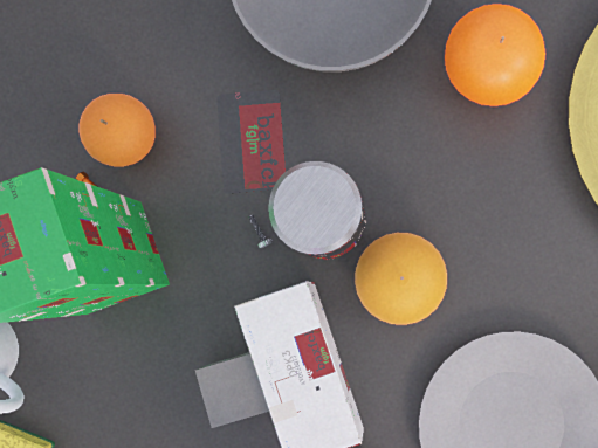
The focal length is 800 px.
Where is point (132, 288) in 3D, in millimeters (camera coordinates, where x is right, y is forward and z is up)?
(-126, 621, -49)

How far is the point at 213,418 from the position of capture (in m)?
0.634

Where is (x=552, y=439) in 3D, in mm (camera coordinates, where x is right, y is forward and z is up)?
(211, 646, -180)

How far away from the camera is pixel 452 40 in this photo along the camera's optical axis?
2.070 ft

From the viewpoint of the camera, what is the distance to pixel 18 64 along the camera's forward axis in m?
0.723

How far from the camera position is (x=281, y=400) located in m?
0.610

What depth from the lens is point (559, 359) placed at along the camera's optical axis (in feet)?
2.101

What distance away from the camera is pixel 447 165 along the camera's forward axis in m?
0.677

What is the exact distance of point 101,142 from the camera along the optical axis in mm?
656

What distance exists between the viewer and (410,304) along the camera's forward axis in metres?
0.609

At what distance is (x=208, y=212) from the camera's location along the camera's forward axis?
69.6 cm
